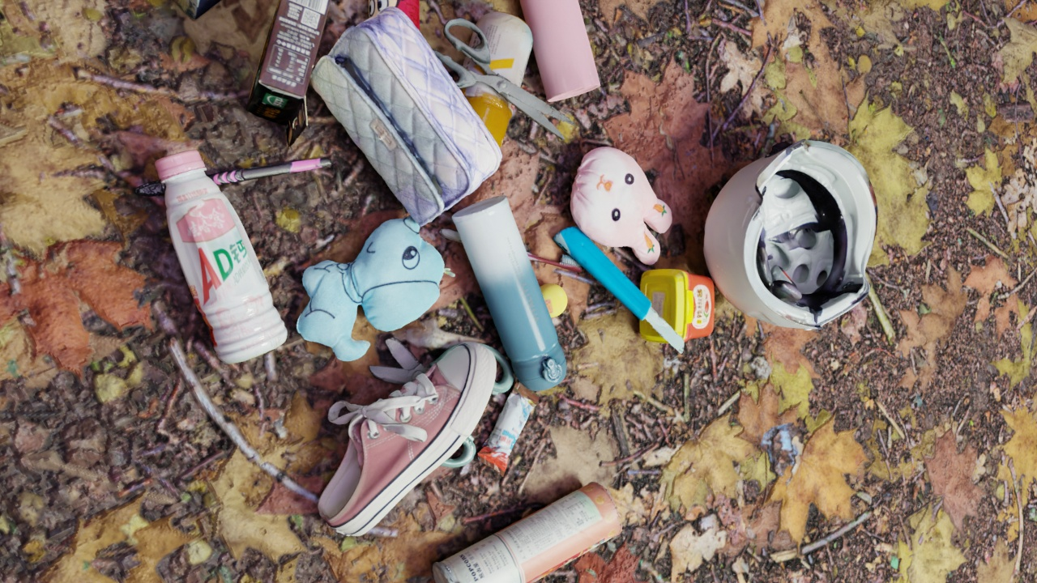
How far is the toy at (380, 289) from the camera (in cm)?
77.8
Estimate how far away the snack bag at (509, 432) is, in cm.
85.7
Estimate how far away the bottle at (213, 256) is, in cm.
69.8
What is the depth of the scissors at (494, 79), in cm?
78.1
